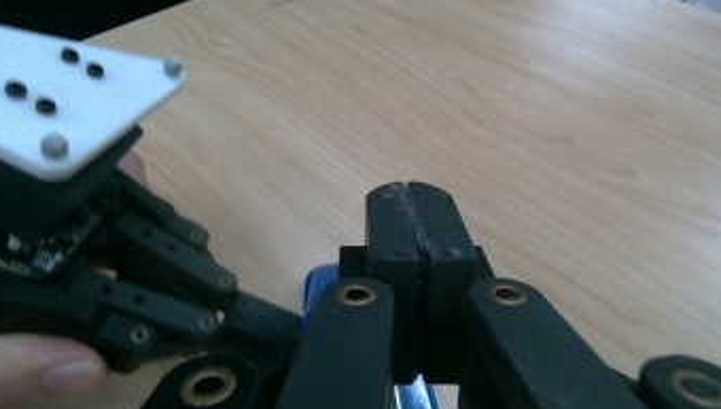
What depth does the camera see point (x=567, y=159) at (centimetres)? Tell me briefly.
The z-distance from the camera to point (x=567, y=159) is 28.9 centimetres.

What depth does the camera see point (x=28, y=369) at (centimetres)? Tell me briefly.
The z-distance from the camera to point (x=28, y=369) is 13.8 centimetres.

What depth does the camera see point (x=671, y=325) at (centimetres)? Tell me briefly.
The z-distance from the camera to point (x=671, y=325) is 21.4 centimetres.

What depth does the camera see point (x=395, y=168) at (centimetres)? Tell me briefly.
The z-distance from the camera to point (x=395, y=168) is 29.1 centimetres.

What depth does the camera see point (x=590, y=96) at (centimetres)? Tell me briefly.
The z-distance from the camera to point (x=590, y=96) is 33.0 centimetres.

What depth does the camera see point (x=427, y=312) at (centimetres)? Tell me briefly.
The z-distance from the camera to point (x=427, y=312) is 7.8 centimetres.

